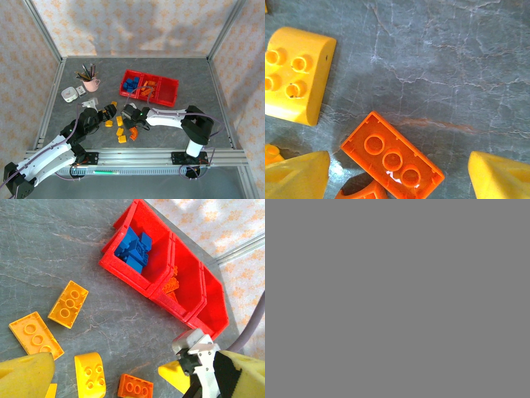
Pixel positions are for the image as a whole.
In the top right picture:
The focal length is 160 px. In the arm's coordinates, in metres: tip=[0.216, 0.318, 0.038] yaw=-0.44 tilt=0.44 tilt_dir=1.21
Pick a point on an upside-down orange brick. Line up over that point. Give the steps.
Upside-down orange brick: pixel (393, 160)
Where the gripper would land: (400, 151)
Gap right in the picture ≈ -0.005 m
Gap up in the picture ≈ -0.007 m
Picture right, in the arm's axes = (cos(yaw), sin(yaw)) = (cos(-0.44), sin(-0.44)) = (0.905, -0.426)
Picture up, in the arm's axes = (-sin(yaw), cos(yaw)) = (0.426, 0.905)
Move = gap right × picture right + gap up × picture up = -0.005 × (0.905, -0.426) + (-0.007) × (0.426, 0.905) = (-0.008, -0.004) m
New position = tip + move = (0.216, 0.318) + (-0.008, -0.004) = (0.208, 0.314) m
Length of the move = √((-0.008)² + (-0.004)²) = 0.009 m
Lined up to begin with (within 0.02 m)? 0.009 < 0.02, so yes
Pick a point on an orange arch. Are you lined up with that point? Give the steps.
Orange arch: pixel (361, 192)
Where the gripper would land: (400, 151)
Gap right in the picture ≈ -0.025 m
Gap up in the picture ≈ -0.025 m
Picture right, in the arm's axes = (cos(yaw), sin(yaw)) = (cos(-0.44), sin(-0.44)) = (0.905, -0.426)
Picture up, in the arm's axes = (-sin(yaw), cos(yaw)) = (0.426, 0.905)
Move = gap right × picture right + gap up × picture up = -0.025 × (0.905, -0.426) + (-0.025) × (0.426, 0.905) = (-0.033, -0.012) m
New position = tip + move = (0.216, 0.318) + (-0.033, -0.012) = (0.183, 0.306) m
Length of the move = √((-0.033)² + (-0.012)²) = 0.035 m
Lined up (within 0.02 m)? 0.035 ≥ 0.02, so no
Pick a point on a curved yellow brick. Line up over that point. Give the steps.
Curved yellow brick: pixel (296, 74)
Where the gripper would land: (400, 151)
Gap right in the picture ≈ -0.062 m
Gap up in the picture ≈ 0.049 m
Picture right, in the arm's axes = (cos(yaw), sin(yaw)) = (cos(-0.44), sin(-0.44)) = (0.905, -0.426)
Picture up, in the arm's axes = (-sin(yaw), cos(yaw)) = (0.426, 0.905)
Move = gap right × picture right + gap up × picture up = -0.062 × (0.905, -0.426) + 0.049 × (0.426, 0.905) = (-0.035, 0.071) m
New position = tip + move = (0.216, 0.318) + (-0.035, 0.071) = (0.181, 0.389) m
Length of the move = √((-0.035)² + 0.071²) = 0.079 m
Lined up to begin with (within 0.02 m)? 0.079 ≥ 0.02, so no
